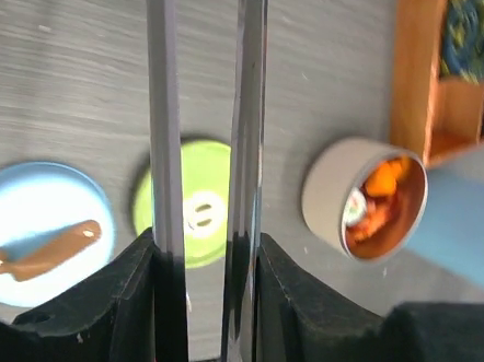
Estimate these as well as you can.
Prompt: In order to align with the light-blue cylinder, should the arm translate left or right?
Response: right

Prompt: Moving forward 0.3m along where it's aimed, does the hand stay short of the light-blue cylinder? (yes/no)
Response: No

